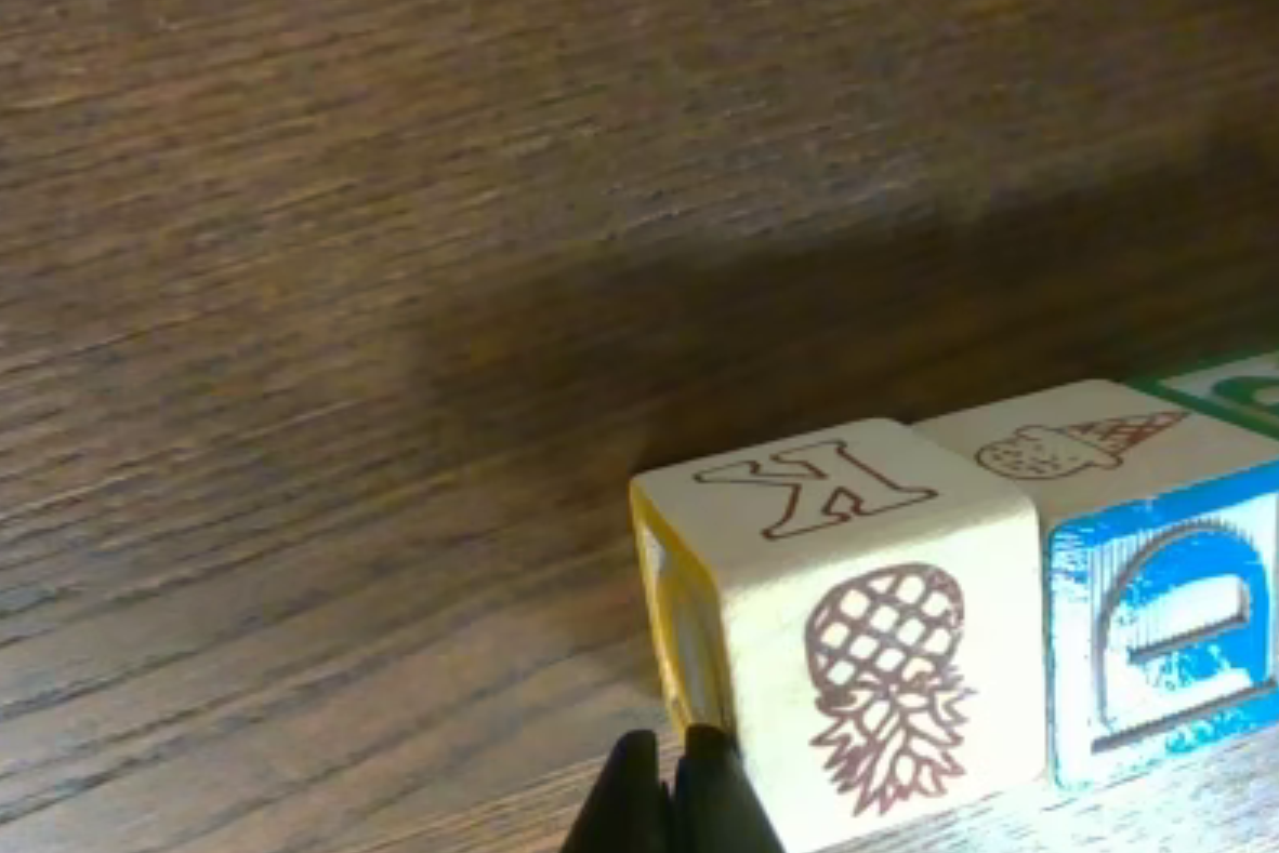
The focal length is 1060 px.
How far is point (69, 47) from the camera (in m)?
0.089
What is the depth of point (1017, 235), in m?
0.120
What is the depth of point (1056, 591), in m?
0.095
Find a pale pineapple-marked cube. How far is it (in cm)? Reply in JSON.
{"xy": [842, 549], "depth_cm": 9.0}
